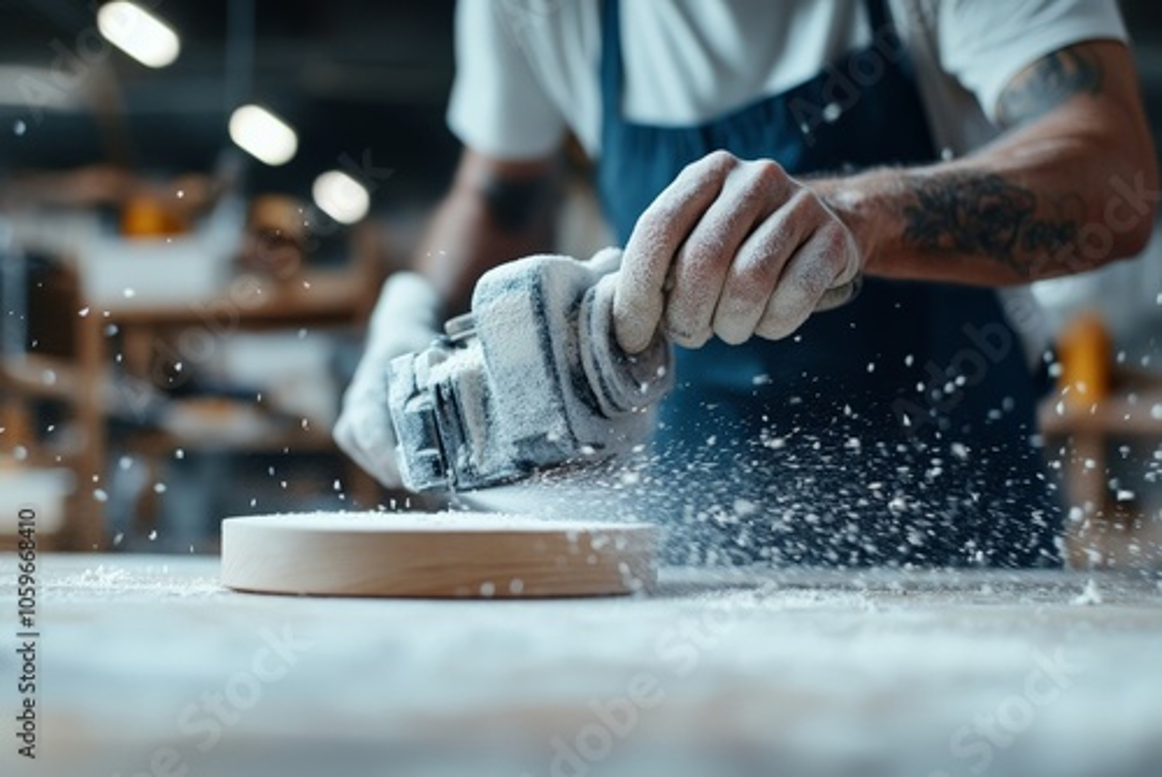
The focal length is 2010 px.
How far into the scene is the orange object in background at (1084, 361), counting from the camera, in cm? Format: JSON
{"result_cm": 430.4}
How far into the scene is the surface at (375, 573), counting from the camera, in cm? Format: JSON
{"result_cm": 197.7}
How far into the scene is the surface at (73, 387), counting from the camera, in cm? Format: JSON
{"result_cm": 418.9}
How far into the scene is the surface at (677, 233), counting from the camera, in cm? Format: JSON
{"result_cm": 197.8}
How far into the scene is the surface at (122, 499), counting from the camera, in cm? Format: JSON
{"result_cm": 430.7}
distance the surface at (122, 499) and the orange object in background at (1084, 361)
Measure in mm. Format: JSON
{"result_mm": 2080}
